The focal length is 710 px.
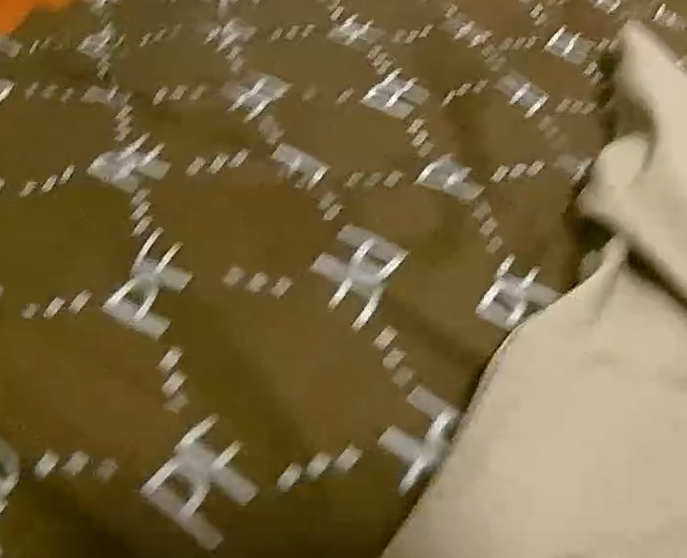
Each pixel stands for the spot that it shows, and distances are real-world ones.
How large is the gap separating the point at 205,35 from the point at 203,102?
7.5cm

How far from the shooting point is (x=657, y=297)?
0.791 feet

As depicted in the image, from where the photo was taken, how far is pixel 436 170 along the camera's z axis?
299mm

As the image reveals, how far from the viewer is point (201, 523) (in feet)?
0.548

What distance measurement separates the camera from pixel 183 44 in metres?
0.356

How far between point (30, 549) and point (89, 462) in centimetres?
2.8

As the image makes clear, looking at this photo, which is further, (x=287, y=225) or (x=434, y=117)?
(x=434, y=117)

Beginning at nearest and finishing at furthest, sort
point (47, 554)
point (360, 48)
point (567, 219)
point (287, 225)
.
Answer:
point (47, 554), point (287, 225), point (567, 219), point (360, 48)

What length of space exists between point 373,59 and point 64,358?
9.42 inches

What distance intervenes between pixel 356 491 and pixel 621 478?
0.239 ft

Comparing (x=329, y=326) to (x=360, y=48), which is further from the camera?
(x=360, y=48)

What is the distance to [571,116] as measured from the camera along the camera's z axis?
0.354 m

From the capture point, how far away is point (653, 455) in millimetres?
184

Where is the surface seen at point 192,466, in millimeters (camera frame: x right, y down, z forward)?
(-41, 49, 179)

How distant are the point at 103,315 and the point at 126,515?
0.074 m

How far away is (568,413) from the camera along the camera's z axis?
18.7 cm

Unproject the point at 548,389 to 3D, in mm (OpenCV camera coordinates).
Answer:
(58, 30, 191)

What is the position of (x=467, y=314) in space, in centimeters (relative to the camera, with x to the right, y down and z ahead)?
(4.1, 1.2, 23.4)

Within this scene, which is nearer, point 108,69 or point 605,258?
point 605,258

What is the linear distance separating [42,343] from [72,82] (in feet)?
0.553

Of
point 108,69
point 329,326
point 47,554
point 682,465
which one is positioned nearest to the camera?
point 47,554

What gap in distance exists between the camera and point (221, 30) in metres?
0.370

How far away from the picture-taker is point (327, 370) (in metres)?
0.209
